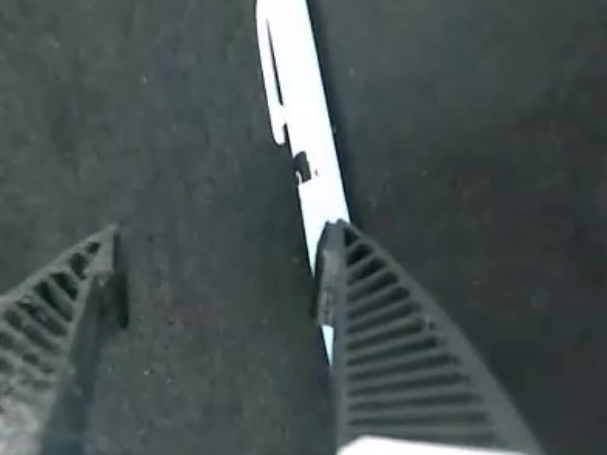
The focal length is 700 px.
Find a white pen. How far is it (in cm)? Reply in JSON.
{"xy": [293, 88], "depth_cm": 18.4}
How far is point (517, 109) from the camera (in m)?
0.182
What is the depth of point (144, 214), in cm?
18.2
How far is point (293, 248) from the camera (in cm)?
17.7
